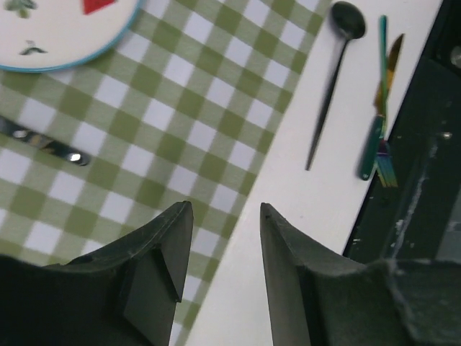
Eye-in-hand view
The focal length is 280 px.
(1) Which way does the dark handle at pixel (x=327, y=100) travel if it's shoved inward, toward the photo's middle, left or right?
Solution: left
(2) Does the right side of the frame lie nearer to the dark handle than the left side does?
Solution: yes
